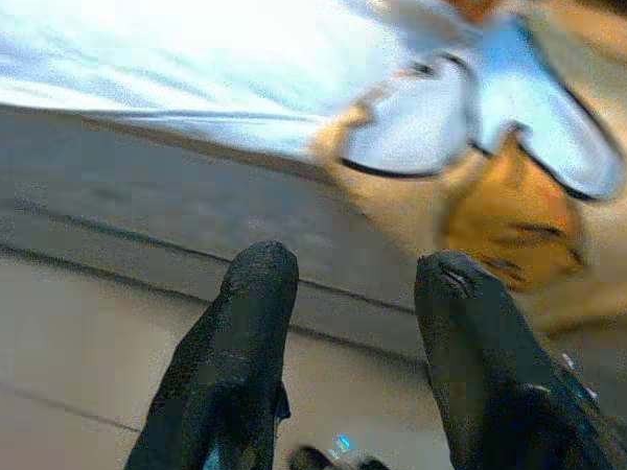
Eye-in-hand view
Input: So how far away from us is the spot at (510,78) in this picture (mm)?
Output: 329 millimeters
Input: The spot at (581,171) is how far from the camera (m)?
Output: 0.311 meters
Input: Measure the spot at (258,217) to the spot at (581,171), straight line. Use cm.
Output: 30.7 centimeters
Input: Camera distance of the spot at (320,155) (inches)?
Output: 13.1 inches
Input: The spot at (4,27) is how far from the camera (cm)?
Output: 38.8 centimeters
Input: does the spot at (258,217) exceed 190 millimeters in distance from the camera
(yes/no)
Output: Yes
